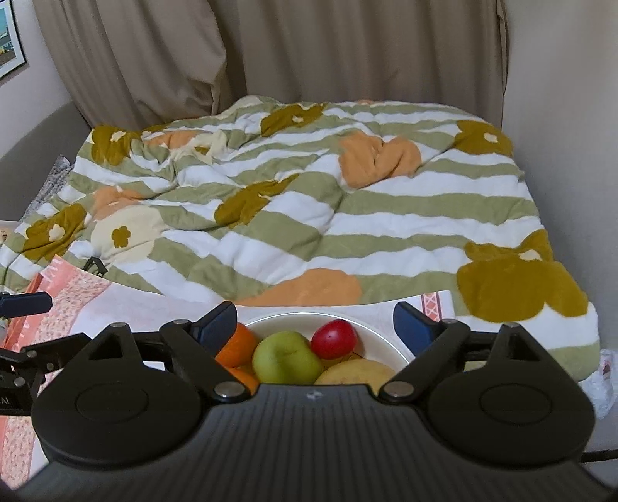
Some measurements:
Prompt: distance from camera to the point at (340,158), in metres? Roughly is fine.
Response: 0.67 metres or so.

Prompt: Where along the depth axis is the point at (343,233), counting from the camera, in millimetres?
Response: Estimated at 597 millimetres.

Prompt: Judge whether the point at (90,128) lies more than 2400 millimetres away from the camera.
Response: no

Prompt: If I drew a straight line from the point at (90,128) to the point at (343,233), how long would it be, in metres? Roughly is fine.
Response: Just about 1.65 metres.

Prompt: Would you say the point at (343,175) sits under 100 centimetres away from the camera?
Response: yes

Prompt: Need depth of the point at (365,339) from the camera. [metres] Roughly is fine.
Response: The depth is 0.21 metres.

